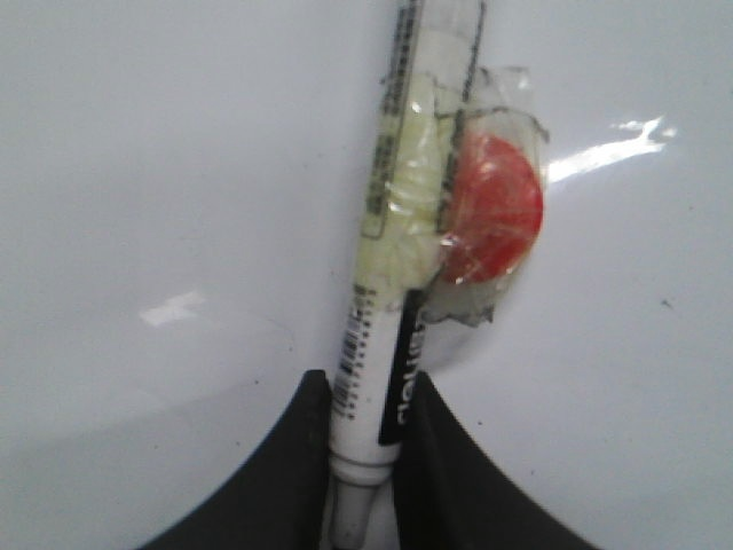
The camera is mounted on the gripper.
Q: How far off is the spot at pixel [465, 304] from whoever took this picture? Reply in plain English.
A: From where the picture was taken, the spot at pixel [465, 304] is about 10.5 centimetres away.
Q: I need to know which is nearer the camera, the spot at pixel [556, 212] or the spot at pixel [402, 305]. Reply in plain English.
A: Between the spot at pixel [556, 212] and the spot at pixel [402, 305], the one closer to the camera is the spot at pixel [402, 305].
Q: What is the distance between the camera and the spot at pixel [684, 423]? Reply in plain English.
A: Looking through the camera, the spot at pixel [684, 423] is about 12.1 centimetres away.
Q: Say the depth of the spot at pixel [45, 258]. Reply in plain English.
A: The spot at pixel [45, 258] is at a depth of 12.7 centimetres.
